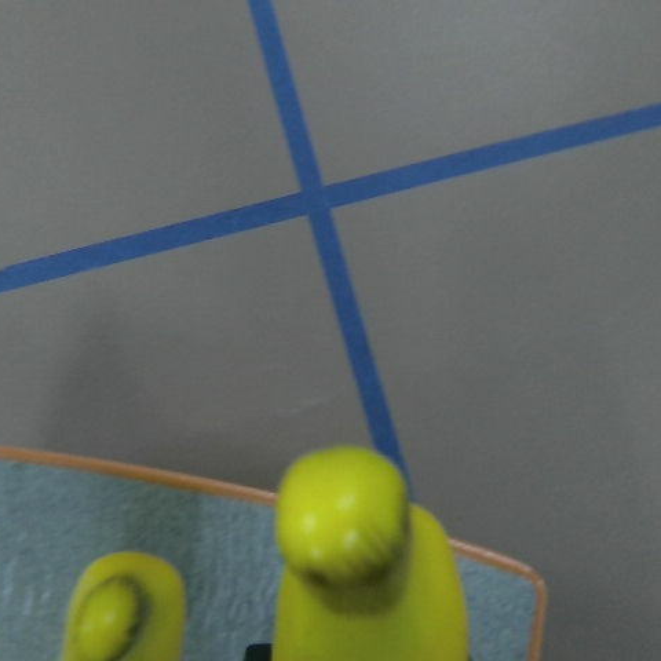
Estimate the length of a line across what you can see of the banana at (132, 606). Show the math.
Physical span ≈ 3.6 cm
Opposite edges: (69, 606), (185, 606)
Span in the image = 185 - 69 = 116 px
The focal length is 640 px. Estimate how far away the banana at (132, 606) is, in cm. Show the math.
Depth = focal length * physical span / span in the image = 640 * 3.6 / 116 = 19.9 cm
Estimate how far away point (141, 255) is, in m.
0.262
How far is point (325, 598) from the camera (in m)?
0.131
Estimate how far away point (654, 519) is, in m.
0.243
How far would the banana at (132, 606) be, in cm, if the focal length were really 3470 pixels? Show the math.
Depth = focal length * physical span / span in the image = 3470 * 3.6 / 116 = 107.7 cm
